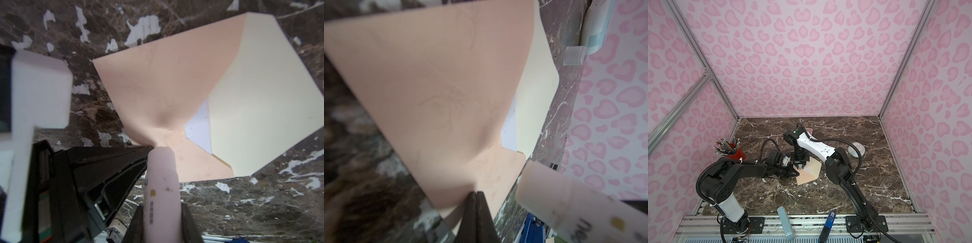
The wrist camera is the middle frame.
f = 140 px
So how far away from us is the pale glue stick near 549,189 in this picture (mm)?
62 millimetres
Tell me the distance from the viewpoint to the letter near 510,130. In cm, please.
12.0 centimetres
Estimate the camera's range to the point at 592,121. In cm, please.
60.8 centimetres
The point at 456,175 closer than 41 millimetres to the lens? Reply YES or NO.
NO
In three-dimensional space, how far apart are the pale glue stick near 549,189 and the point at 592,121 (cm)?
68.8 centimetres
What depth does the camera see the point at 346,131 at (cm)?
3.5 centimetres
